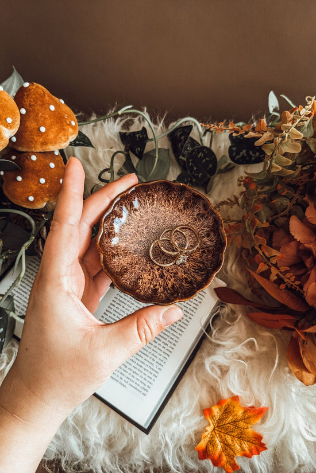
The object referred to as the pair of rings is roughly 39 millimeters long.
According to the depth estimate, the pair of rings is 390 millimeters from the camera.
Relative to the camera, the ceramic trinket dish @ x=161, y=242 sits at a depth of 396 millimeters.
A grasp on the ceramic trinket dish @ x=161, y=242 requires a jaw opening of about 90 millimeters.
